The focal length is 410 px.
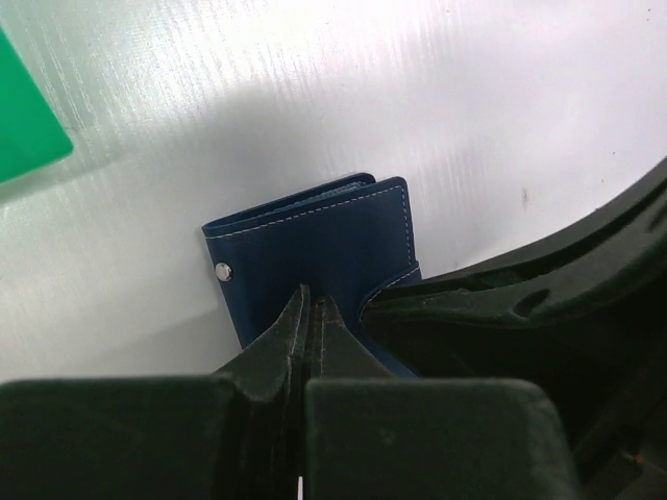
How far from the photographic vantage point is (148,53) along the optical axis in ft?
0.395

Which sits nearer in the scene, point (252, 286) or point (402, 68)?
point (252, 286)

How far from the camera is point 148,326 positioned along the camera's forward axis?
0.442 ft

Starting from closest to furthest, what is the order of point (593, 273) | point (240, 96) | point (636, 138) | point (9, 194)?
point (593, 273) → point (9, 194) → point (240, 96) → point (636, 138)

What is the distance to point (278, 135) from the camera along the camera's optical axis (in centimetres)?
14.6

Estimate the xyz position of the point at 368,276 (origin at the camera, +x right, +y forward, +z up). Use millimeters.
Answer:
(13, 162, -9)

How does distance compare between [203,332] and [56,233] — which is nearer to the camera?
[56,233]

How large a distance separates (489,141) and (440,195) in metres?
0.041

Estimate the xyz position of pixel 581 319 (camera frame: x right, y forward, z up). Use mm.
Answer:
(50, 82, -13)

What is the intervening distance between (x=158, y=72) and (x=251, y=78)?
2.9 centimetres

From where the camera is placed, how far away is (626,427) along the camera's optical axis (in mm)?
79

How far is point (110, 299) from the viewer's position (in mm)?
127

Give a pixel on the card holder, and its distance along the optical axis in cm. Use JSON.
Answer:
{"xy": [314, 245], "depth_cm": 14.7}

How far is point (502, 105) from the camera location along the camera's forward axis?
0.202 metres

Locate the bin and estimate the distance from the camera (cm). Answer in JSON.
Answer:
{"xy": [26, 125], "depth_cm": 7.9}

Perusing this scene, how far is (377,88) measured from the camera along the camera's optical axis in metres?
0.163

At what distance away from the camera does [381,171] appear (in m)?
0.172

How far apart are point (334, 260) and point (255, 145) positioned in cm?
5.0
